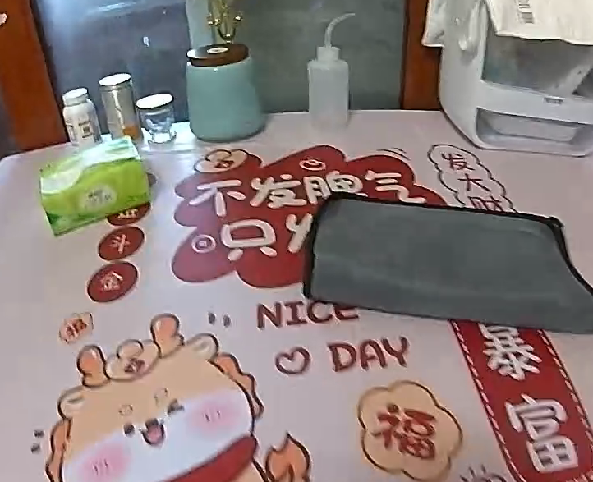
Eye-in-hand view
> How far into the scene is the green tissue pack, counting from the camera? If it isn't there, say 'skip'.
22.8 inches.
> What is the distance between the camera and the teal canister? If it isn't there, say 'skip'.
28.1 inches.
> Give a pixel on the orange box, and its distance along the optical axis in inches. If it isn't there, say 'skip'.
skip
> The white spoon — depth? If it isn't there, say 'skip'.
skip
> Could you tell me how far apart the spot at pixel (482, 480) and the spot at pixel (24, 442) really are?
14.6 inches.
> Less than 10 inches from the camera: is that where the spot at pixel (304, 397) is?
No.
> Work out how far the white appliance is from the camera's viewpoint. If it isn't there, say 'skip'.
26.9 inches.
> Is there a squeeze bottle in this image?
Yes.
